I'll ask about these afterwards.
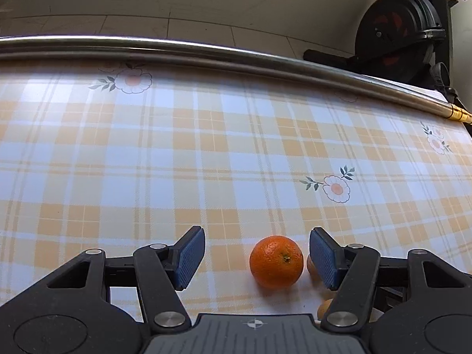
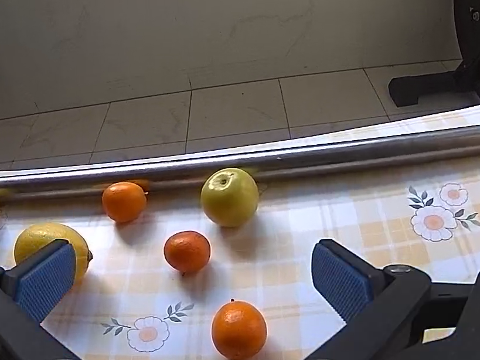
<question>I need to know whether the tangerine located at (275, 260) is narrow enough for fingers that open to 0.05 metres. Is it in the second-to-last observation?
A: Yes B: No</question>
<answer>A</answer>
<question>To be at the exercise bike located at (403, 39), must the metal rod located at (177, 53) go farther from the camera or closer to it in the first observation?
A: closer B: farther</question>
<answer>B</answer>
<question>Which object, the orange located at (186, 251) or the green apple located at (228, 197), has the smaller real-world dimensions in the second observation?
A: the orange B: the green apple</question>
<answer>A</answer>
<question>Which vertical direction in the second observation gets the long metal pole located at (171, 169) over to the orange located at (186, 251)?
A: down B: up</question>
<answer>A</answer>
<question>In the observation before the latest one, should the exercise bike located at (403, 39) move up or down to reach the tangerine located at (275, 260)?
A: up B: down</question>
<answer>B</answer>
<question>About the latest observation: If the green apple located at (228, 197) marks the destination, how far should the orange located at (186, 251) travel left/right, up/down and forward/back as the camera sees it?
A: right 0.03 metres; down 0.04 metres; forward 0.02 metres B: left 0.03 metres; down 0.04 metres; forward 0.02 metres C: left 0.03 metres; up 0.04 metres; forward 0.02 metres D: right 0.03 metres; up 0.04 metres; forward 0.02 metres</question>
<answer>D</answer>
